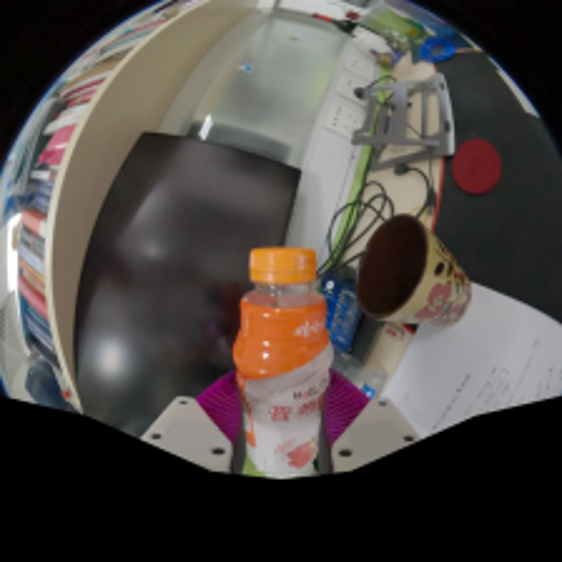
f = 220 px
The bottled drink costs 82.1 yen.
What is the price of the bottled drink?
The bottled drink costs 82.1 yen.
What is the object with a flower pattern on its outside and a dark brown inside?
It is a cup.
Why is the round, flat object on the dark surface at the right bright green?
It isn't green; the round, flat object there is red.
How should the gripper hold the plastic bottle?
Firmly, but without crushing it.
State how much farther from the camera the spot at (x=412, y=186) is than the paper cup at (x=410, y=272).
around 81 millimetres
